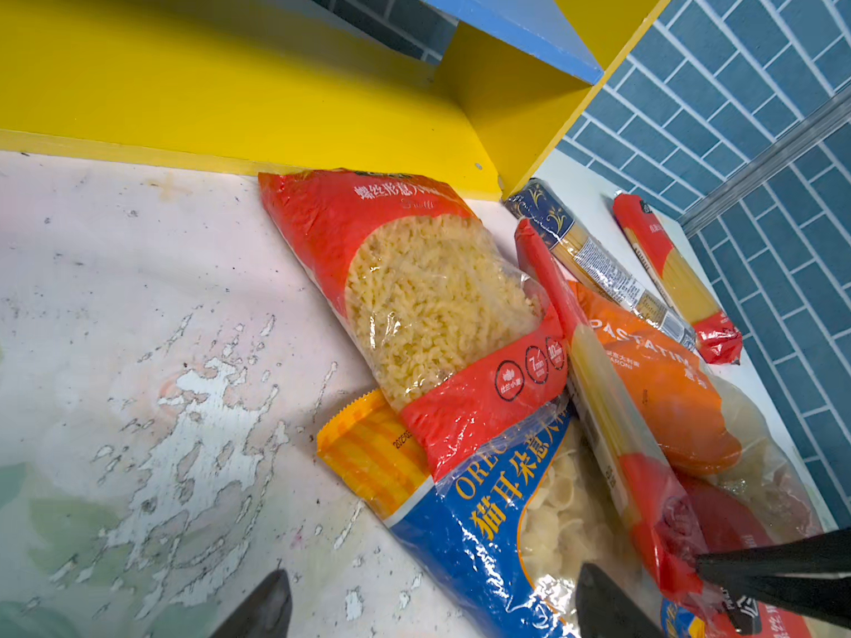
Distance of the blue orecchiette bag located at (494, 556) from the gripper fingertips? Roughly is fine.
About 11 centimeters from the blue orecchiette bag located at (494, 556).

how far in front of the tool tip is the red spaghetti pack located at (605, 417), along the approach
Roughly is fine.
Around 12 centimeters to go.

Should the hand be moved left or right to match up with the red spaghetti pack located at (605, 417)?
Right for the red spaghetti pack located at (605, 417).

